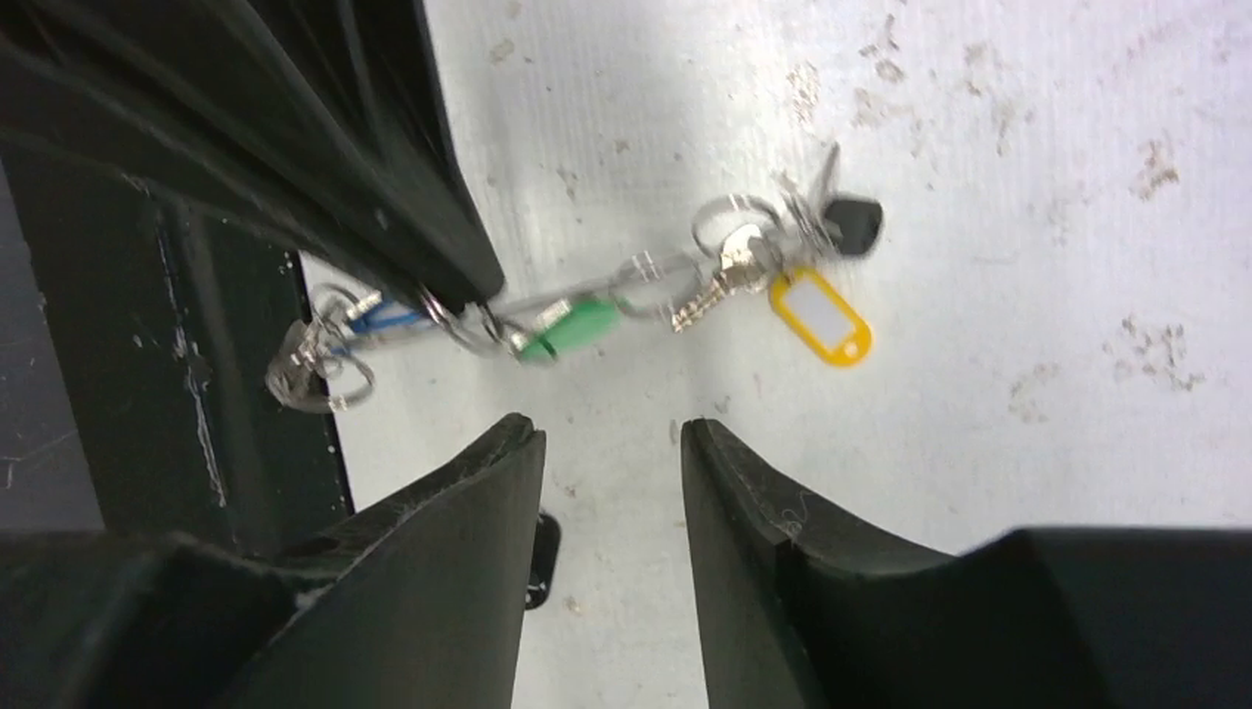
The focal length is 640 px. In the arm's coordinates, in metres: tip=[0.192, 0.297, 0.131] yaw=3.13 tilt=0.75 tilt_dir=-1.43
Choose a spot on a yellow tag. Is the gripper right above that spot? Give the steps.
Yellow tag: at (815, 310)
Where the gripper would land: (655, 356)
Error right in the picture: about 0.066 m
Error up in the picture: about 0.021 m
Picture right, in the arm's axes = (cos(yaw), sin(yaw)) = (cos(3.13), sin(3.13)) = (-1.000, 0.012)
Picture up, in the arm's axes = (-sin(yaw), cos(yaw)) = (-0.012, -1.000)
Move = error right * picture right + error up * picture up = 0.066 * (-1.000, 0.012) + 0.021 * (-0.012, -1.000) = (-0.066, -0.020) m
New position = tip + move = (0.192, 0.297) + (-0.066, -0.020) = (0.126, 0.277) m
Length of the move = sqrt((-0.066)^2 + (-0.020)^2) = 0.069 m
Lined up (within 0.02 m)? 0.069 >= 0.02, so no
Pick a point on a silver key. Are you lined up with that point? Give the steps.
Silver key: at (749, 266)
Where the gripper would land: (655, 356)
Error right in the picture: about 0.039 m
Error up in the picture: about 0.038 m
Picture right, in the arm's axes = (cos(yaw), sin(yaw)) = (cos(3.13), sin(3.13)) = (-1.000, 0.012)
Picture up, in the arm's axes = (-sin(yaw), cos(yaw)) = (-0.012, -1.000)
Move = error right * picture right + error up * picture up = 0.039 * (-1.000, 0.012) + 0.038 * (-0.012, -1.000) = (-0.039, -0.038) m
New position = tip + move = (0.192, 0.297) + (-0.039, -0.038) = (0.153, 0.259) m
Length of the move = sqrt((-0.039)^2 + (-0.038)^2) = 0.054 m
Lined up (within 0.02 m)? 0.054 >= 0.02, so no
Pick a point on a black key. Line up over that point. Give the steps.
Black key: at (849, 213)
Where the gripper would land: (655, 356)
Error right in the picture: about 0.077 m
Error up in the picture: about 0.059 m
Picture right, in the arm's axes = (cos(yaw), sin(yaw)) = (cos(3.13), sin(3.13)) = (-1.000, 0.012)
Picture up, in the arm's axes = (-sin(yaw), cos(yaw)) = (-0.012, -1.000)
Move = error right * picture right + error up * picture up = 0.077 * (-1.000, 0.012) + 0.059 * (-0.012, -1.000) = (-0.078, -0.058) m
New position = tip + move = (0.192, 0.297) + (-0.078, -0.058) = (0.114, 0.239) m
Length of the move = sqrt((-0.078)^2 + (-0.058)^2) = 0.097 m
Lined up already (within 0.02 m)? 0.097 >= 0.02, so no
